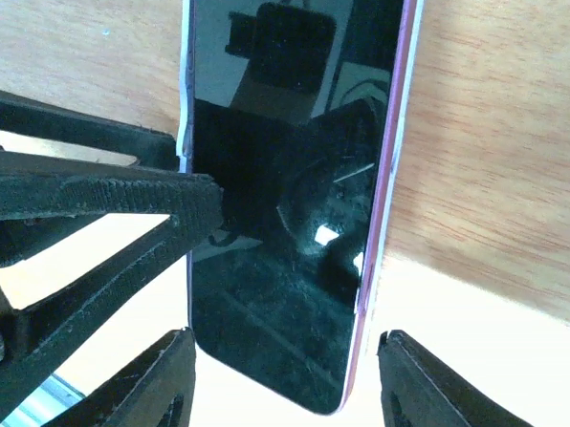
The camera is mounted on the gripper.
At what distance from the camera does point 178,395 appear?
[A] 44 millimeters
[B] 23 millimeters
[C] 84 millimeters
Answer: C
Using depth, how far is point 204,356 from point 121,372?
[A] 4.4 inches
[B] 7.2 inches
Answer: A
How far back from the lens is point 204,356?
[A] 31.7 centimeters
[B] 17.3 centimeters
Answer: B
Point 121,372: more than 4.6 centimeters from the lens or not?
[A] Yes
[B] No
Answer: A
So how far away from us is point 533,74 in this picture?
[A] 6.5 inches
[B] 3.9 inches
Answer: B
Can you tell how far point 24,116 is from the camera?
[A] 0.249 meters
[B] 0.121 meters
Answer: B
